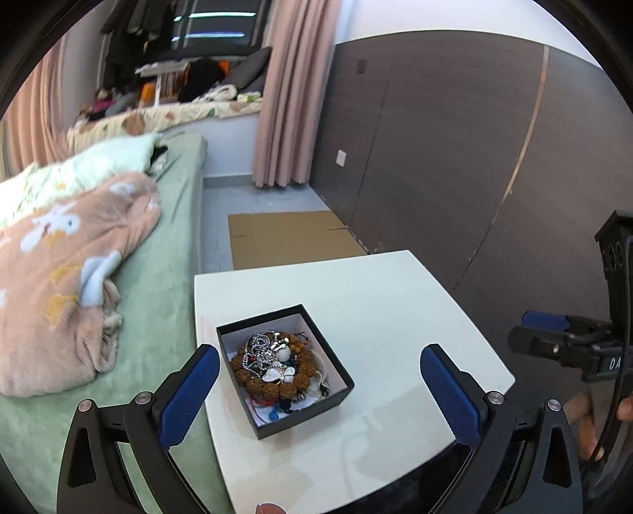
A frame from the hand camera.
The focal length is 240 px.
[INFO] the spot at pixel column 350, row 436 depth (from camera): 22.7 cm.
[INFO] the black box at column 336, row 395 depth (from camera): 21.5 cm.
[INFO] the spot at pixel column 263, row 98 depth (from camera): 124.6 cm.
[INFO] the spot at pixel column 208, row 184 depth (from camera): 159.4 cm.
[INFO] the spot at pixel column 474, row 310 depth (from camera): 71.5 cm.
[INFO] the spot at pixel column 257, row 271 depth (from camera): 40.3 cm.
